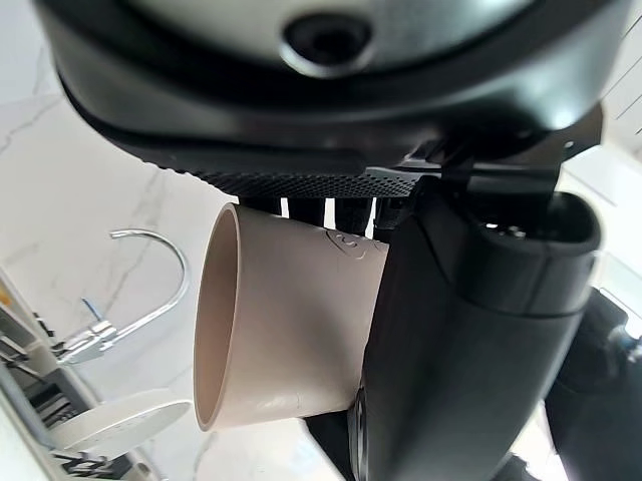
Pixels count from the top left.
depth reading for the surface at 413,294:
6.4 centimeters
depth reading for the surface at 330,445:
11.3 centimeters
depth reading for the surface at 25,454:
18.6 centimeters
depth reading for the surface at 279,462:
61.6 centimeters
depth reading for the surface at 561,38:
4.1 centimeters
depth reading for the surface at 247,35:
4.2 centimeters
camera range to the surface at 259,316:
8.9 centimeters
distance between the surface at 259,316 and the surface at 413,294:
4.8 centimeters
